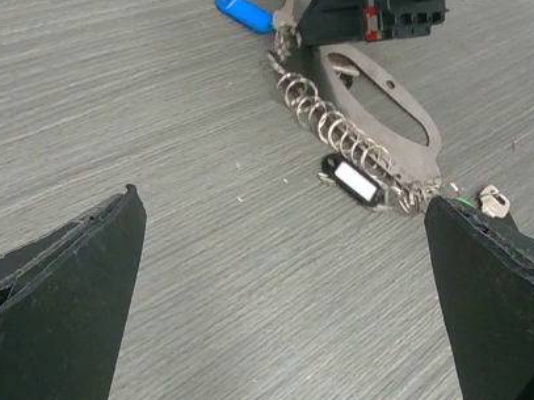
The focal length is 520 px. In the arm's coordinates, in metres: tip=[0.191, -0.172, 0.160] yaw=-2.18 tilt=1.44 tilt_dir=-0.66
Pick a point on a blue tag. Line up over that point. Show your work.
Blue tag: pixel (230, 3)
Where the gripper would land: (186, 323)
Gap right in the image ≈ 0.005 m
Gap up in the image ≈ 0.225 m
Image right, in the arm's axes = (cos(yaw), sin(yaw)) = (cos(-2.18), sin(-2.18)) = (-0.572, -0.820)
Image up, in the arm's axes = (-sin(yaw), cos(yaw)) = (0.820, -0.572)
Move = gap right × image right + gap up × image up = 0.005 × (-0.572, -0.820) + 0.225 × (0.820, -0.572) = (0.182, -0.133) m
Target = tip + move = (0.191, -0.172) + (0.182, -0.133) = (0.373, -0.305) m
Distance to move = √(0.182² + (-0.133)²) = 0.225 m
Already lined up (within 0.02 m)? 0.225 ≥ 0.02, so no
